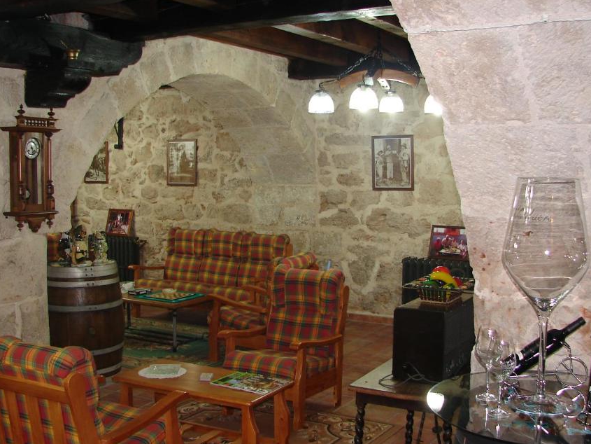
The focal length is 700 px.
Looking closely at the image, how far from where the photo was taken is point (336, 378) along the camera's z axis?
4.50 metres

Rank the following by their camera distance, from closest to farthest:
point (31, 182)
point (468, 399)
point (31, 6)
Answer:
point (468, 399) < point (31, 6) < point (31, 182)

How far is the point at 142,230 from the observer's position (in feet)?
27.2

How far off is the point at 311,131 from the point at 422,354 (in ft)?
15.6

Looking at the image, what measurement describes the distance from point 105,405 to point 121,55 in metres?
2.42

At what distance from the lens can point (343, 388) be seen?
501 centimetres

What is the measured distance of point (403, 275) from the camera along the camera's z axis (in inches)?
268

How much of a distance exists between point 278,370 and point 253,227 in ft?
11.9

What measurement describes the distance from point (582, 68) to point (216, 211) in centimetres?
660

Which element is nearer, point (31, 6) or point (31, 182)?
point (31, 6)

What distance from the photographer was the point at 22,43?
408 cm

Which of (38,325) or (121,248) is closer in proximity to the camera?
(38,325)

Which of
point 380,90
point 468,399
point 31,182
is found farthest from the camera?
point 380,90

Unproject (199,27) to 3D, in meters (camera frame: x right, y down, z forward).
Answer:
(-0.60, -1.21, 4.34)

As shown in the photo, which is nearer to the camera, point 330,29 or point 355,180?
point 330,29

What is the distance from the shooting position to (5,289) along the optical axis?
4356 mm

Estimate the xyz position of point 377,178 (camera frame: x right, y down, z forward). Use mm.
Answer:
(824, -433, 7064)

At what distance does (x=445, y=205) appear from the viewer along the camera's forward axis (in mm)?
6697

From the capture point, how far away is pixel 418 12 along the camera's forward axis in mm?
1450

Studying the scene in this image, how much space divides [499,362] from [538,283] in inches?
8.8

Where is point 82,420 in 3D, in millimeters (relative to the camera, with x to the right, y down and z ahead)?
(-774, 719, 2559)

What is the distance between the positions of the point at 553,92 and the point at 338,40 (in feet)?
12.7

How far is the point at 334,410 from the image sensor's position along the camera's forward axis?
4.50 metres
